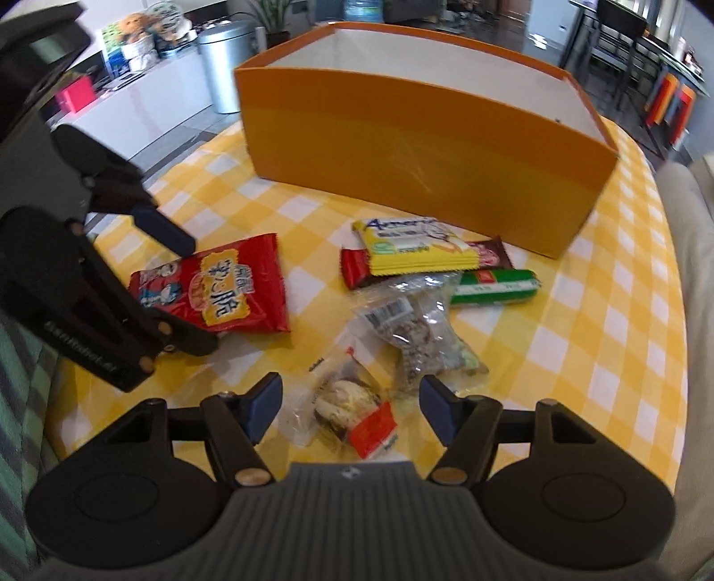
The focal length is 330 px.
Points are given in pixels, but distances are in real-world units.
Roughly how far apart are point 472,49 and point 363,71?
0.477 feet

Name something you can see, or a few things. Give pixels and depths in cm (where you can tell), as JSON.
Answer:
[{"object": "clear nut bag", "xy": [420, 338]}, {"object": "red-brown bar", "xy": [357, 269], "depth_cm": 22.5}, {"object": "open orange box", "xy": [424, 166], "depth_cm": 22.9}, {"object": "green roll", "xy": [494, 286], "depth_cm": 20.9}, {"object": "yellow packet", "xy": [416, 245], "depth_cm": 19.8}, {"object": "clear-wrapped pastry", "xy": [348, 411]}]

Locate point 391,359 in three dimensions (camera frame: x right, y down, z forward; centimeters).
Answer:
(2.3, 3.5, 20.2)

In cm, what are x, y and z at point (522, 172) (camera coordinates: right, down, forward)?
(11.8, -9.0, 20.0)

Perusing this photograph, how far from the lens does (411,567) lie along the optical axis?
0.116ft

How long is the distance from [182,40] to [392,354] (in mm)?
1695

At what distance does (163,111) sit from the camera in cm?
109.2

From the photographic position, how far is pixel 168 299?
0.631 feet

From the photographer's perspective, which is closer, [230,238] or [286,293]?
[286,293]

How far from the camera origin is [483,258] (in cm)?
22.8

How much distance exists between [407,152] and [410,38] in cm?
21.8

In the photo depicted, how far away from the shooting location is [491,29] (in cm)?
268.8

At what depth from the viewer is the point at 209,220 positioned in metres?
0.27

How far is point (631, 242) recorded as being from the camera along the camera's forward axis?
0.873 ft

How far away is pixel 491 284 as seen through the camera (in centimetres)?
21.0

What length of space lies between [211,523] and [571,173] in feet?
0.84

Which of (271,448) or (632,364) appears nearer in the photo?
(271,448)

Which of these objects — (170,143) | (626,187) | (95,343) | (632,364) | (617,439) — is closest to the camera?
(95,343)
